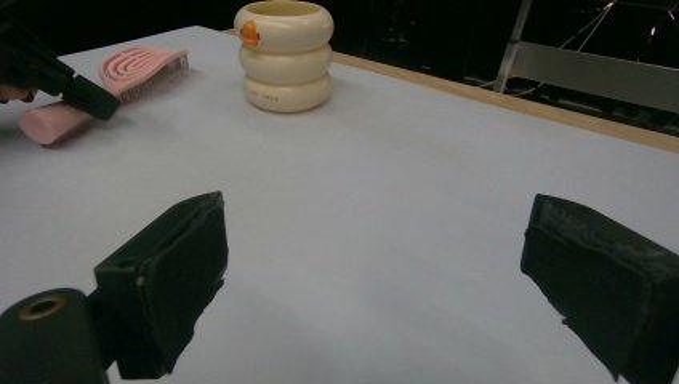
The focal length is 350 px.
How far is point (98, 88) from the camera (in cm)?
32.1
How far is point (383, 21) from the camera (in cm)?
165.2
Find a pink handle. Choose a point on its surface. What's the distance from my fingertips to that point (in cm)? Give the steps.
Where the fingertips would meet: at (366, 211), depth ≈ 11.2 cm
Pink handle: at (48, 124), depth ≈ 30.0 cm
Forward = object depth - fingertip depth = 30.0 - 11.2 = 18.8 cm
Right of the fingertips ≈ -26.1 cm
Down from the fingertips ≈ -6.5 cm
Total distance = √(forward² + right² + down²) = √(18.8² + (-26.1)² + (-6.5)²) = 32.8 cm
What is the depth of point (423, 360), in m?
0.18
